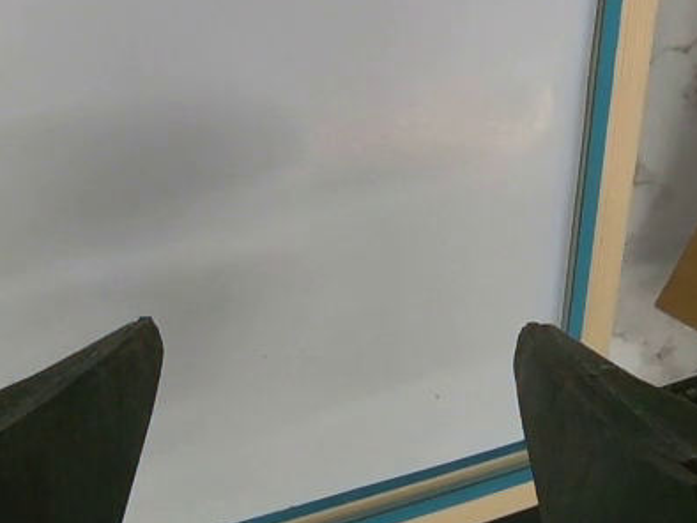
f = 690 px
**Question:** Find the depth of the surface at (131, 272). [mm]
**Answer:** approximately 213 mm

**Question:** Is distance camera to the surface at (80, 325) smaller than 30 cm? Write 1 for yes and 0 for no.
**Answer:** 1

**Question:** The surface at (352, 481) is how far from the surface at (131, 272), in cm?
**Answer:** approximately 12.4 cm

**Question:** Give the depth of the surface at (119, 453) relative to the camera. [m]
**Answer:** approximately 0.124 m

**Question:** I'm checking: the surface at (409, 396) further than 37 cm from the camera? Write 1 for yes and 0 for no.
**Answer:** 0

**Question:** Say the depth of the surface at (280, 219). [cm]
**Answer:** approximately 22.3 cm

